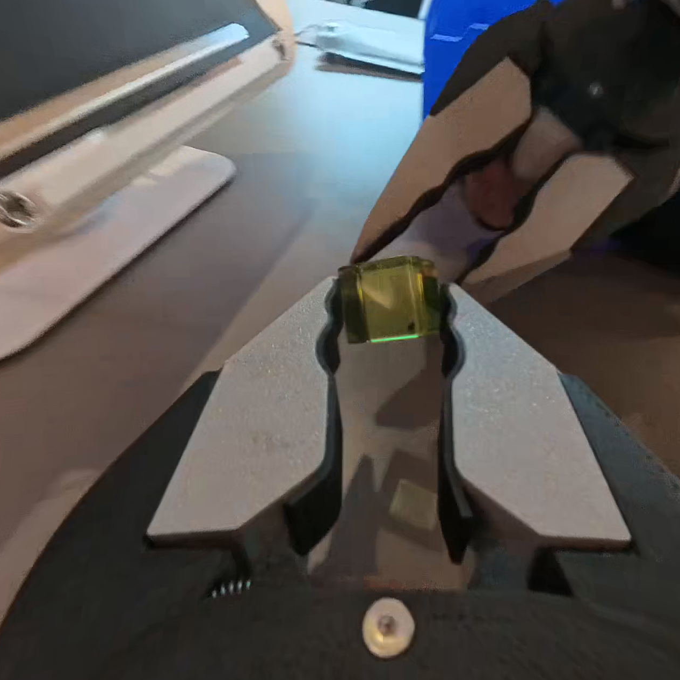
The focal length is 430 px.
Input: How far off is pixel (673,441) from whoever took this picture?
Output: 7.4 inches
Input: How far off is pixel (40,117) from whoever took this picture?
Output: 6.7 inches
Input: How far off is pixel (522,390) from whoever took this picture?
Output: 3.4 inches
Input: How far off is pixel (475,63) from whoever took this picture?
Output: 6.3 inches
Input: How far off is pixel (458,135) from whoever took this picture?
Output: 6.2 inches
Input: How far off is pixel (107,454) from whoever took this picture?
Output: 7.8 inches
